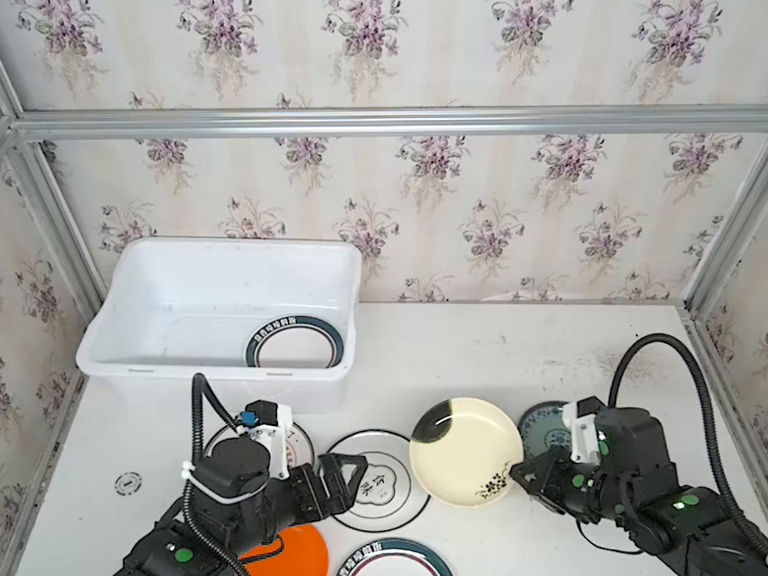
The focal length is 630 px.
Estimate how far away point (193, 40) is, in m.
0.942
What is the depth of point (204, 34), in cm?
93.9
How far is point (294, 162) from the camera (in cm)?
109.1
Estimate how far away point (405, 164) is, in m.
1.093
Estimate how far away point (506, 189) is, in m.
1.131
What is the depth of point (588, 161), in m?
1.087
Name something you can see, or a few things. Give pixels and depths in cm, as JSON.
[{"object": "aluminium frame top bar", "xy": [29, 126], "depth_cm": 95.3}]
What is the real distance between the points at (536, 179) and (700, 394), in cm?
61.5
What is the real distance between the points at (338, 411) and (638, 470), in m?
0.548
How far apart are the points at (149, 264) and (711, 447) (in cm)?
95.2
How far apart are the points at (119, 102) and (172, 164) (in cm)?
12.2
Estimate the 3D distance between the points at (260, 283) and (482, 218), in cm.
43.4
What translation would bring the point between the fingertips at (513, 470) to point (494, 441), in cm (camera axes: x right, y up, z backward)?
-2.2, 3.7, -1.7
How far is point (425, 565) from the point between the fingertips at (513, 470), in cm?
18.8
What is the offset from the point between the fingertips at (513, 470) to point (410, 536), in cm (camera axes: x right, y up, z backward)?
-13.3, -11.1, -8.5
